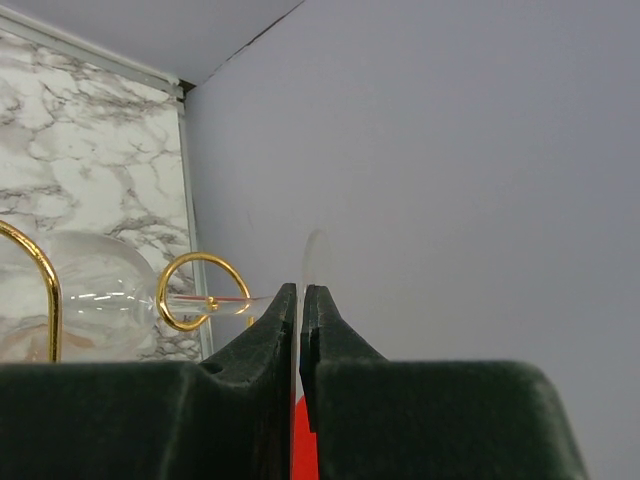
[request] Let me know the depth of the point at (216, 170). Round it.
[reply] 25 inches
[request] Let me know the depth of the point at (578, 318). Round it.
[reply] 13 inches
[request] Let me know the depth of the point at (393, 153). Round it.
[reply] 18 inches
